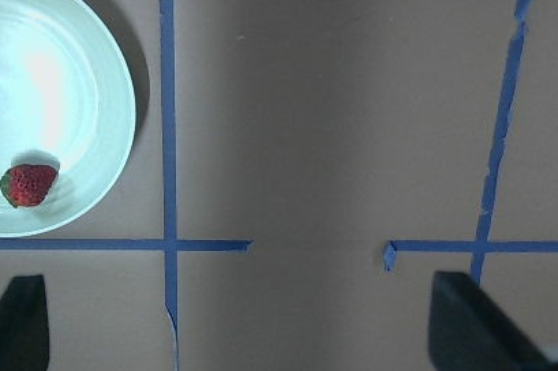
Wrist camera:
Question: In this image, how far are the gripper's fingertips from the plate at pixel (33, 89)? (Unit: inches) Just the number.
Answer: 12.7

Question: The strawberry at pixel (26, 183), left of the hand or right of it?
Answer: left

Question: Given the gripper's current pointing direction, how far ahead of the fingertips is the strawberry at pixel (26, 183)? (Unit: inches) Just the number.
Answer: 11.1

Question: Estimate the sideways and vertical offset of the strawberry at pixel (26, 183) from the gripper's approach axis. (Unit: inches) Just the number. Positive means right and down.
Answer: -5.2, 2.2

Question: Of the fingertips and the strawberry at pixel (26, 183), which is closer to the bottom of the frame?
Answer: the fingertips

